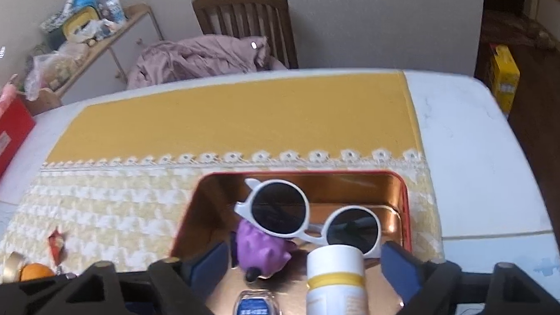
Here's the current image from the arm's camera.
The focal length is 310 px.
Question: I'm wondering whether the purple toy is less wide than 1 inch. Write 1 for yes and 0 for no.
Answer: 0

